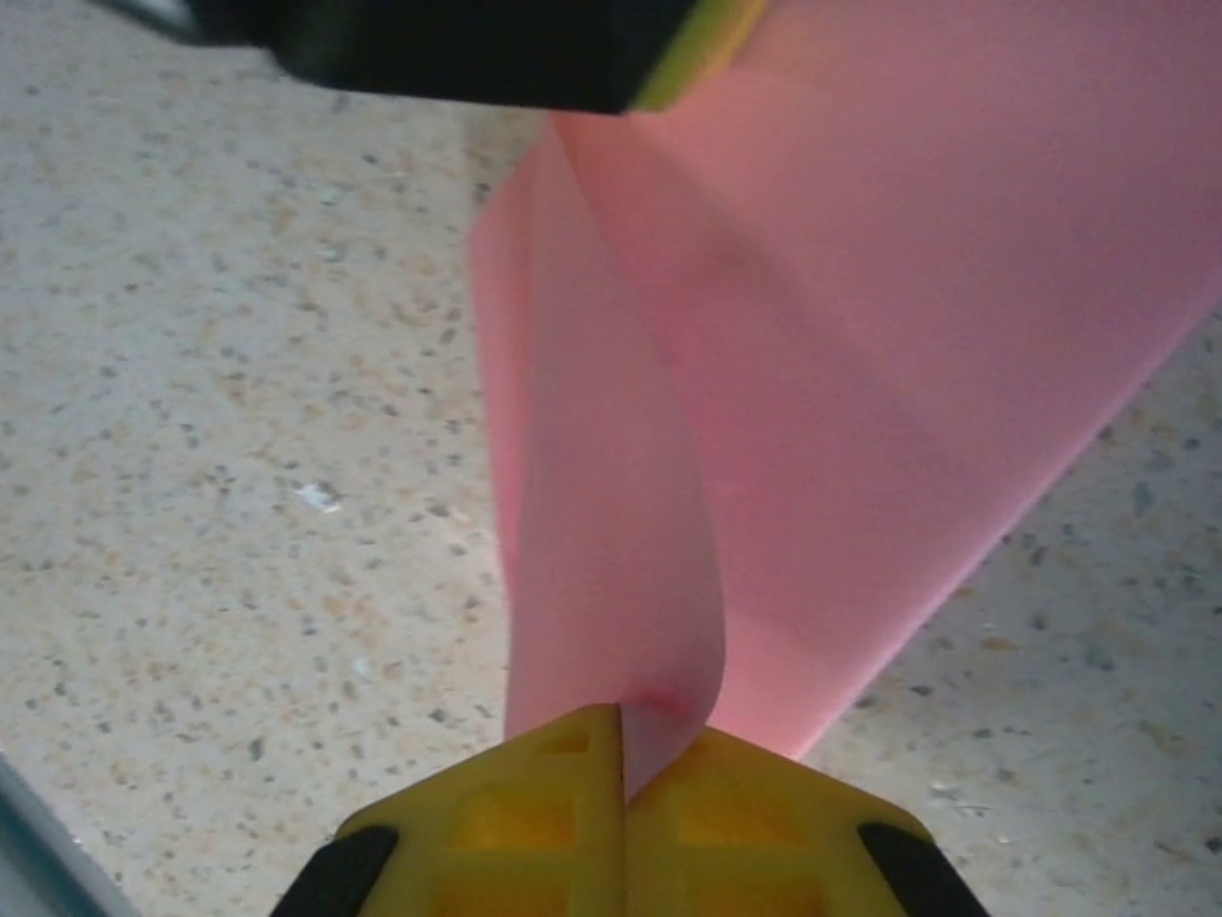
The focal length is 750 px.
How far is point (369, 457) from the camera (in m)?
0.142
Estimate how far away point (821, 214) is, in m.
0.109
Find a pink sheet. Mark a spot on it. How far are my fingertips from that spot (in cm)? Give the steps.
Where the fingertips would meet: at (625, 743), depth ≈ 9.3 cm
Pink sheet: at (816, 314), depth ≈ 11.1 cm
Ahead = object depth - fingertip depth = 11.1 - 9.3 = 1.8 cm
Right of the fingertips ≈ 2.9 cm
Down from the fingertips ≈ -5.7 cm
Total distance = √(ahead² + right² + down²) = √(1.8² + 2.9² + (-5.7)²) = 6.6 cm
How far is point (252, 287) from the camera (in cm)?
14.9
